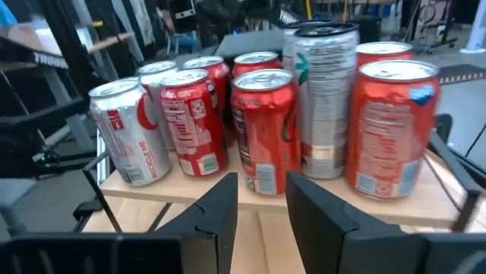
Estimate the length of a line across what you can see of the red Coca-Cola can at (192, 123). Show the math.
True span ~ 5.8 cm
Endpoints: (170, 129), (220, 116)
Apparent span = sqrt((220 - 170)**2 + (129 - 116)**2) = 52 px
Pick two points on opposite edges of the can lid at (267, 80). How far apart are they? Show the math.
True span ~ 5.4 cm
Endpoints: (234, 80), (291, 80)
Apparent span = 291 - 234 = 57 px
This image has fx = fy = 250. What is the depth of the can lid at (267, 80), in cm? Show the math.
Depth = focal length * true span / apparent span = 250 * 5.4 / 57 = 23.7 cm
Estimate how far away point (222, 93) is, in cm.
31.2
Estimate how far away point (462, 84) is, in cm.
267.4
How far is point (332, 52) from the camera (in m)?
0.204
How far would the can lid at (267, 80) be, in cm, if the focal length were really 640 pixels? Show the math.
Depth = focal length * true span / apparent span = 640 * 5.4 / 57 = 60.6 cm
